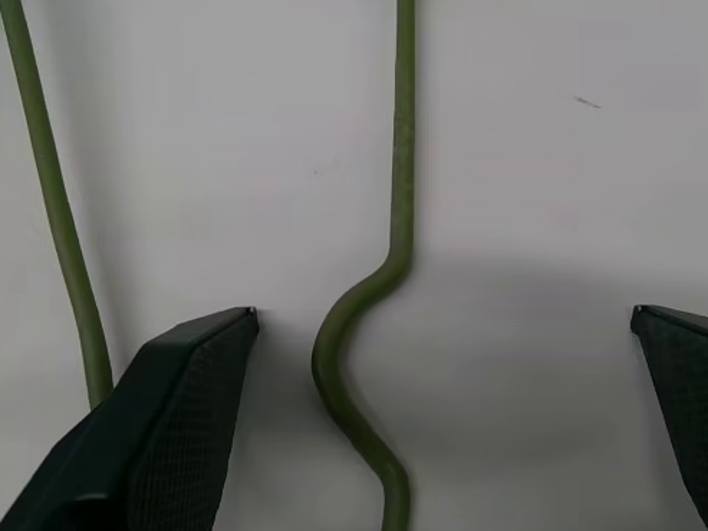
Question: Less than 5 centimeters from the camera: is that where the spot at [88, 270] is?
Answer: no

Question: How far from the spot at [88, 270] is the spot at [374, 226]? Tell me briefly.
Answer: From the spot at [374, 226] to the spot at [88, 270] it is 0.052 meters.

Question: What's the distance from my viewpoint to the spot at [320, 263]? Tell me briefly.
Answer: The z-distance from the camera to the spot at [320, 263] is 0.104 meters.

